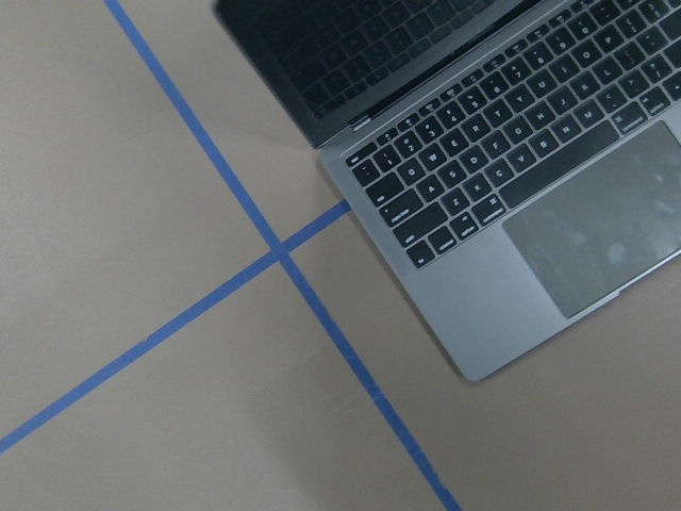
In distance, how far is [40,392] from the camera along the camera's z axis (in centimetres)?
40.9

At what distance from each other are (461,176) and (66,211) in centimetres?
31.9

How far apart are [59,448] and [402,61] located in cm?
41.4

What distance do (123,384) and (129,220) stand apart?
0.13 meters

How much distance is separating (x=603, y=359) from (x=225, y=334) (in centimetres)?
28.7

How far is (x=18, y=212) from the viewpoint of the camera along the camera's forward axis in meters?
0.41

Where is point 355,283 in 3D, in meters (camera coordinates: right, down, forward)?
(0.012, 0.020, 0.381)

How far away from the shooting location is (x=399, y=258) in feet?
1.23

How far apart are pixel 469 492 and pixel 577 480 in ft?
0.26

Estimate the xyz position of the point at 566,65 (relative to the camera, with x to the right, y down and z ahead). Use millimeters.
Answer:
(166, -141, 361)

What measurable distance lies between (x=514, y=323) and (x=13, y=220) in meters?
0.41

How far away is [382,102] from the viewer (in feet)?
1.23

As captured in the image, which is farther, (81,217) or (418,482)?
(81,217)

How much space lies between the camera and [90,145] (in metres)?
0.41

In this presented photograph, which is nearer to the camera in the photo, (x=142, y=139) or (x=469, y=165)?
(x=469, y=165)

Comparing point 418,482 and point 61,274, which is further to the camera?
point 61,274

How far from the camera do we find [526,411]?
1.206 feet

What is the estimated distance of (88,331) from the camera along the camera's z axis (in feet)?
1.33

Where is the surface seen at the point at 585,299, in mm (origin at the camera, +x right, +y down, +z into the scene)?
(179, 31, 360)

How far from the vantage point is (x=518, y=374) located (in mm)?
368

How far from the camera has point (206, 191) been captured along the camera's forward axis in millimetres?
394
